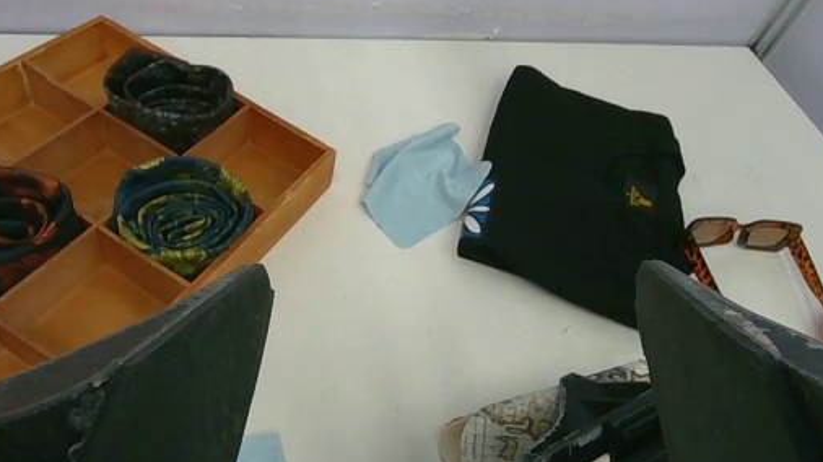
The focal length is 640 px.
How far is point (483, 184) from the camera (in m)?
0.594
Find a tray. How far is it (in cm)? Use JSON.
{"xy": [36, 114], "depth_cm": 53.8}
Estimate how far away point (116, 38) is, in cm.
57.4
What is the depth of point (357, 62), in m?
0.698
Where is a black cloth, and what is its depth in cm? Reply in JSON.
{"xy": [586, 204], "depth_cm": 61.8}
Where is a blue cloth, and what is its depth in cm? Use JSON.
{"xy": [423, 179], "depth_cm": 60.5}
